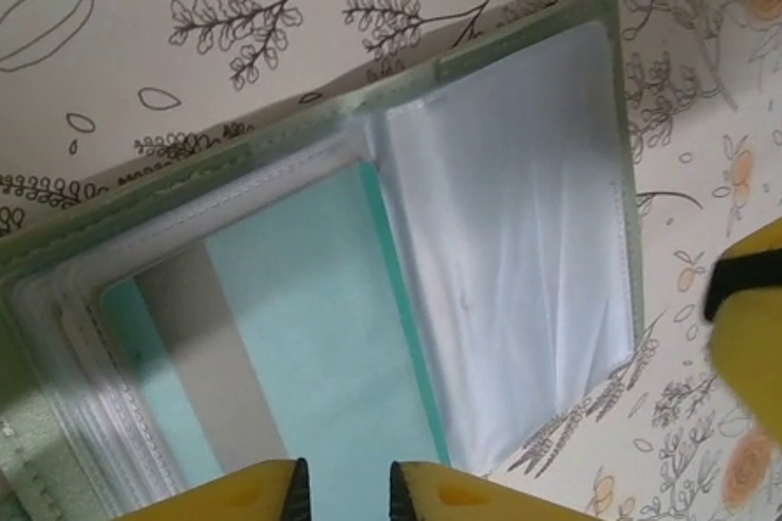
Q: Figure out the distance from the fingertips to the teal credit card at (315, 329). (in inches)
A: 1.6
